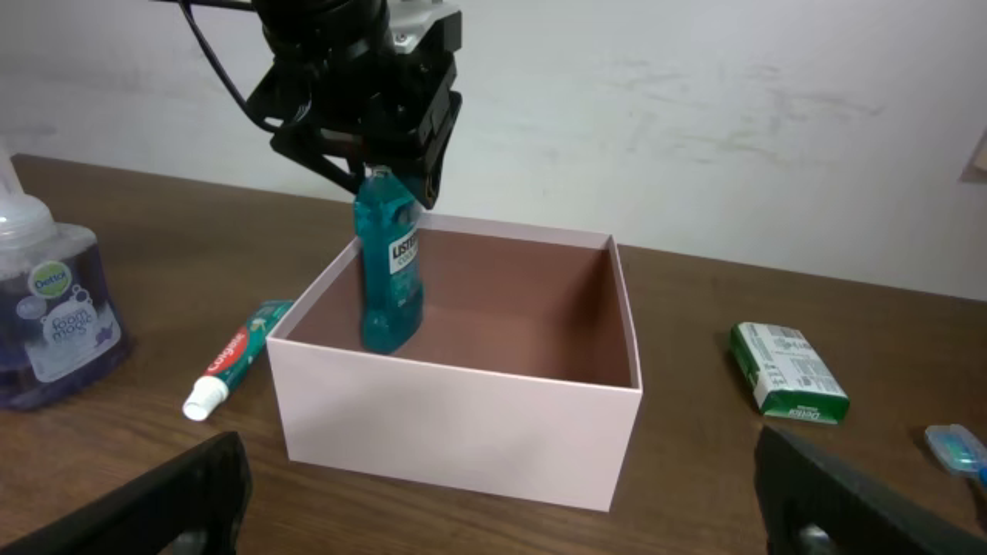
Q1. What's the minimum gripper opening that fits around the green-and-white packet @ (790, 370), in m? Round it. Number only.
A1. 0.09

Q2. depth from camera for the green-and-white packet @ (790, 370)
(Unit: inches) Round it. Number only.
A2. 14

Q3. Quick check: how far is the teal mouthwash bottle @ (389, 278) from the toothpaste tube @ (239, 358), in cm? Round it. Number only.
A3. 12

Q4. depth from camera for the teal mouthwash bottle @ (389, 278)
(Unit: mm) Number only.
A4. 357

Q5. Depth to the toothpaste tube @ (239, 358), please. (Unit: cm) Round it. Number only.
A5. 36

